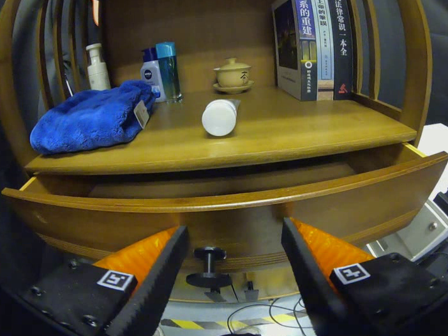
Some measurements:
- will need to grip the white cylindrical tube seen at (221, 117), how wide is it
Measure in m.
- 0.038 meters wide.
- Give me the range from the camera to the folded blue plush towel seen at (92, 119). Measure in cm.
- The folded blue plush towel seen at (92, 119) sits about 22.1 centimeters away.
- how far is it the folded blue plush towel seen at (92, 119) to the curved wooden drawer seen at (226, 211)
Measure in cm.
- Estimated: 21.1 centimeters.
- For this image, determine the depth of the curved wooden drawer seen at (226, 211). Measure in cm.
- Maybe 13.3 centimeters.
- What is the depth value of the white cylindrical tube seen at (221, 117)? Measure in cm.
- That's 22.8 centimeters.
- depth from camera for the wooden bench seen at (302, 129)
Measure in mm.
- Approximately 242 millimeters.
